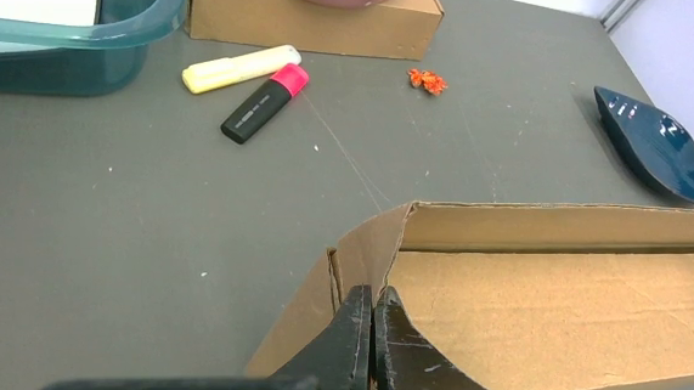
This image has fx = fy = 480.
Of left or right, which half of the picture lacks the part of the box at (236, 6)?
right
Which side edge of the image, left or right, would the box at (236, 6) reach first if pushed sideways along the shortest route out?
left
